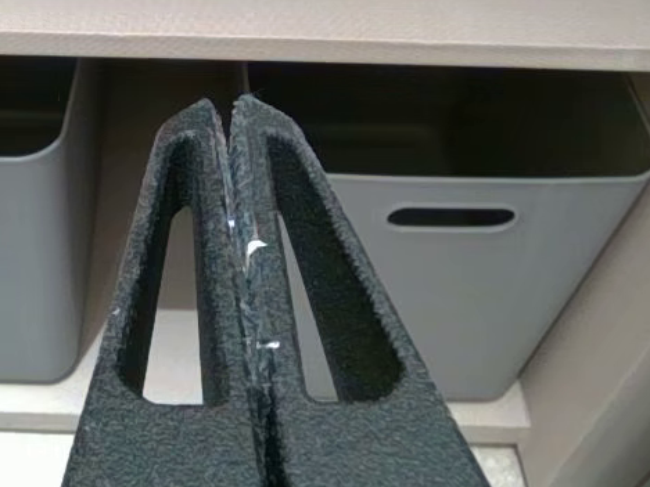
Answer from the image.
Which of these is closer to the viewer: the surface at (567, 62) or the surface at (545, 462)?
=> the surface at (567, 62)
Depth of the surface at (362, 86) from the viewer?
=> approximately 821 millimeters
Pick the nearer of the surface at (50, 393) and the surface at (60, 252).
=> the surface at (60, 252)
